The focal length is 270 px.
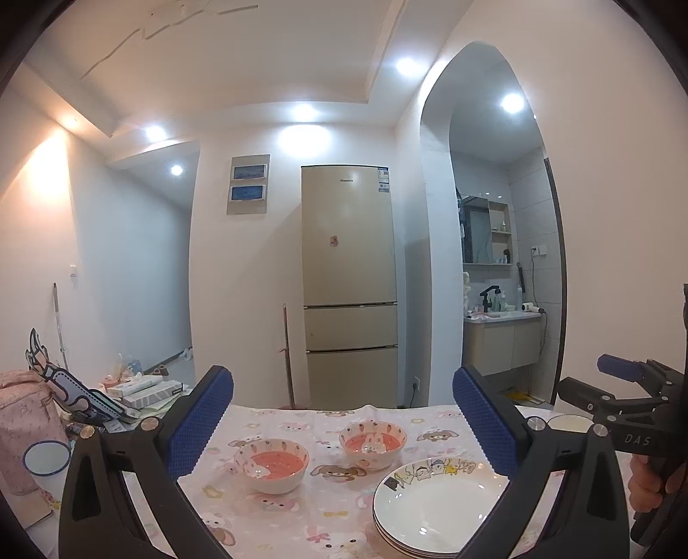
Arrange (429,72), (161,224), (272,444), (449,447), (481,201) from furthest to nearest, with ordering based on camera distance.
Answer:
1. (161,224)
2. (481,201)
3. (429,72)
4. (449,447)
5. (272,444)

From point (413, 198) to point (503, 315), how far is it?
3.675 ft

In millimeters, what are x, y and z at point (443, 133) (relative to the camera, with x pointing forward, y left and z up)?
(1557, -714, 1123)

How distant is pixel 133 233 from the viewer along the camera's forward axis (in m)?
2.349

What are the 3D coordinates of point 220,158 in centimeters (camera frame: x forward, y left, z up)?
(182.6, 102.3, 109.8)

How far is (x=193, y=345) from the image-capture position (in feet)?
5.905

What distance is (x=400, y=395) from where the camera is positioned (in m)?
2.009

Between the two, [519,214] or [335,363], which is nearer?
[335,363]

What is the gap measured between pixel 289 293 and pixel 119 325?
6.861ft

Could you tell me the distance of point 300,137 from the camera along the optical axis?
1.904 metres

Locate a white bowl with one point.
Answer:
[568, 422]

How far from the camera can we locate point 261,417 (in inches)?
23.65

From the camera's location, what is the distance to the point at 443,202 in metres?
1.581

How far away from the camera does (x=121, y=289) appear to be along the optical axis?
215.5cm

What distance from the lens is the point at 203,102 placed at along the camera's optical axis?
4.831 ft

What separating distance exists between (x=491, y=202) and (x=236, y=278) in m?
2.281

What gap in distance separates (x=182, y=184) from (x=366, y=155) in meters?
2.370

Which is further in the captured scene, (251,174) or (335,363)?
(251,174)
